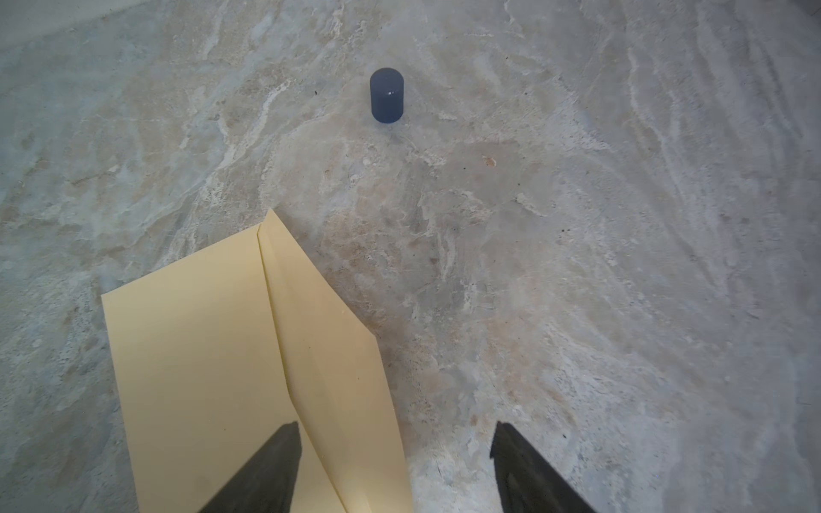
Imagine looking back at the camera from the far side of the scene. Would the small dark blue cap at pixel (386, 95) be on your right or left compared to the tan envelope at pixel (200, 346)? left
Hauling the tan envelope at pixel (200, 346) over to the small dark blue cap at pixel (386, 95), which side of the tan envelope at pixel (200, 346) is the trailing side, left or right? left
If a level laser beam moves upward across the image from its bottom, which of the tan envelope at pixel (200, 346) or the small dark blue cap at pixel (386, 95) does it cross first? the tan envelope
